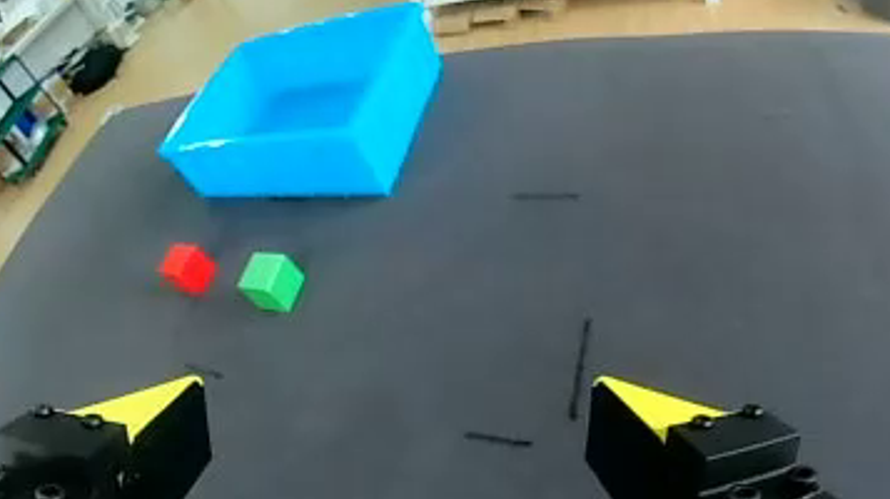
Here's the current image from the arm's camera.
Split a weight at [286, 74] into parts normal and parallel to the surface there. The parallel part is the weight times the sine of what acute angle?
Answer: 84 degrees
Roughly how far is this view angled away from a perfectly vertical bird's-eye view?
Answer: 41 degrees
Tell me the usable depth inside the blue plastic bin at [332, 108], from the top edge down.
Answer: 7 centimetres
